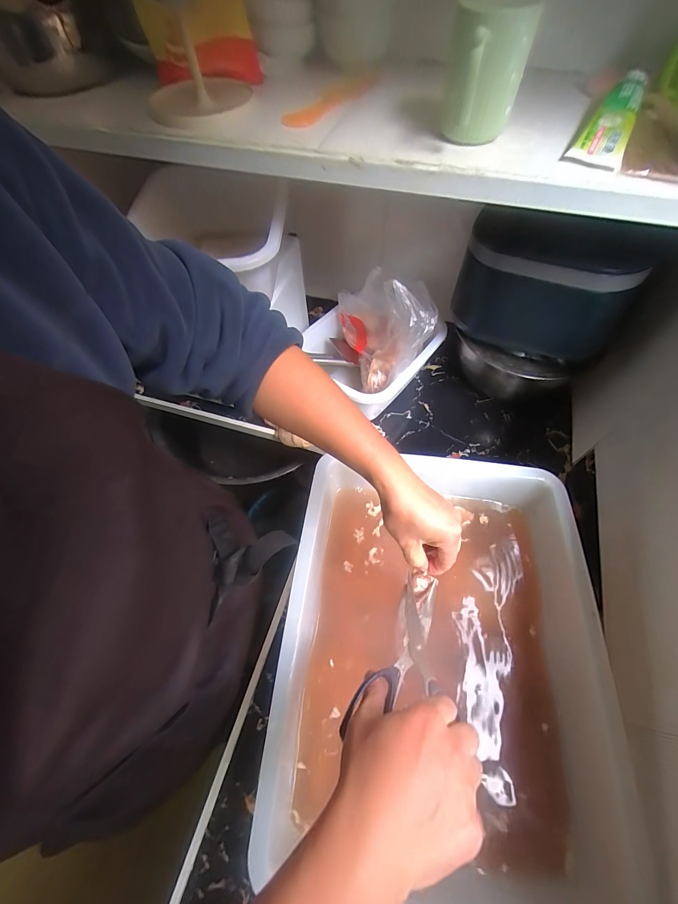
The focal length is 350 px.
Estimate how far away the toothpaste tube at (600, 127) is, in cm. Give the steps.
Endpoints: (634, 69), (601, 169)
True size: about 10.2 cm
Apparent size = sqrt((634 - 601)^2 + (169 - 69)^2) = 105 px
Distance = focal length * true size / apparent size = 350 * 10.2 / 105 = 34.0 cm
